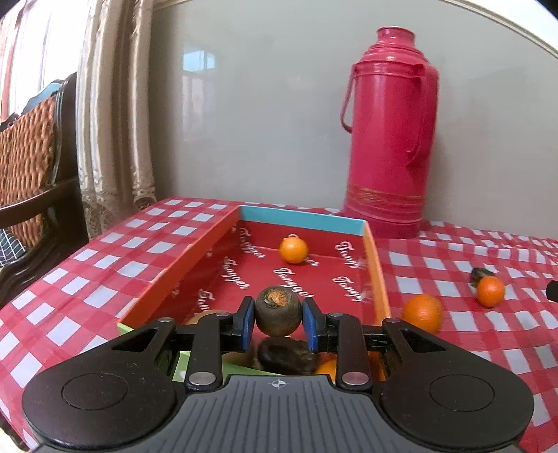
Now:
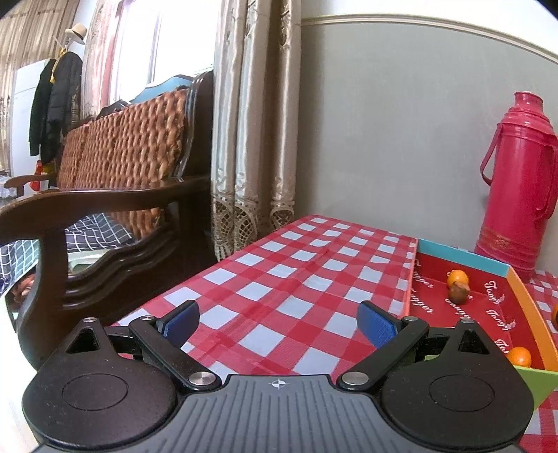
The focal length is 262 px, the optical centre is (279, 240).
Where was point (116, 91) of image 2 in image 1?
[14, 103]
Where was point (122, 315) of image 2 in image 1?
hidden
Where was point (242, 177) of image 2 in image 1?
[97, 172]
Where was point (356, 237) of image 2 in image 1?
[202, 214]
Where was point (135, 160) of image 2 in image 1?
[21, 173]
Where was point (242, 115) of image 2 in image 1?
[92, 112]
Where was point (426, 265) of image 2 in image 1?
[257, 233]
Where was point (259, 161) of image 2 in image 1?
[112, 153]
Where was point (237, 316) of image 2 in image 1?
[52, 311]
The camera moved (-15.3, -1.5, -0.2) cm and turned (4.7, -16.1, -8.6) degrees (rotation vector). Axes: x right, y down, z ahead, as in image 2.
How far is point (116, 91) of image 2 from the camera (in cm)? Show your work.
In image 1: (14, 103)
Lens distortion: too large to triangulate
Estimated depth: about 124.9 cm
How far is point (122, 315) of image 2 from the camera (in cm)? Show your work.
In image 1: hidden, so can't triangulate
Estimated depth: about 53.8 cm
